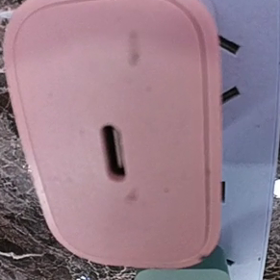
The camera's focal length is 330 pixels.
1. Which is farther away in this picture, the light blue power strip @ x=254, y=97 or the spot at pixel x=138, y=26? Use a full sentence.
Of the light blue power strip @ x=254, y=97 and the spot at pixel x=138, y=26, the one farther from the camera is the light blue power strip @ x=254, y=97.
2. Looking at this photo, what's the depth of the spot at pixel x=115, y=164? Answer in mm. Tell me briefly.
The depth of the spot at pixel x=115, y=164 is 44 millimeters.
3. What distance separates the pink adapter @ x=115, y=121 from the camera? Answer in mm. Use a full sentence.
Measured from the camera, the pink adapter @ x=115, y=121 is 40 millimeters away.
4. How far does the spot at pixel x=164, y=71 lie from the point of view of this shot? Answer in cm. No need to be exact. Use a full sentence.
The spot at pixel x=164, y=71 has a depth from the camera of 4 centimeters.
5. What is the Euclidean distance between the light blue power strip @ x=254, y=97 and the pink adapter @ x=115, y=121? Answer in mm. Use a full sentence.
The Euclidean distance from the light blue power strip @ x=254, y=97 to the pink adapter @ x=115, y=121 measures 48 millimeters.
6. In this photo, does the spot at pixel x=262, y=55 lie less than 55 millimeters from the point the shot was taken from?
Nope
